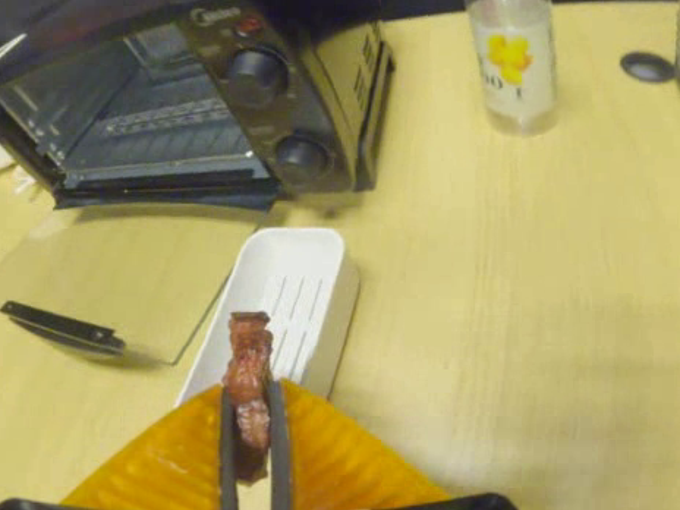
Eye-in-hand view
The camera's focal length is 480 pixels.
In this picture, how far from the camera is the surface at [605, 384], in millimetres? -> The camera is 223 mm from the surface at [605, 384].
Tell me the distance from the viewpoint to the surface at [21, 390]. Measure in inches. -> Its depth is about 13 in.
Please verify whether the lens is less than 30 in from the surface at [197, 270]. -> yes
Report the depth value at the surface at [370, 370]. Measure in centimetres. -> It's about 27 cm away.
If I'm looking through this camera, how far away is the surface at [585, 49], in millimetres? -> The camera is 397 mm from the surface at [585, 49].
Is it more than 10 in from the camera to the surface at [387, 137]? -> yes
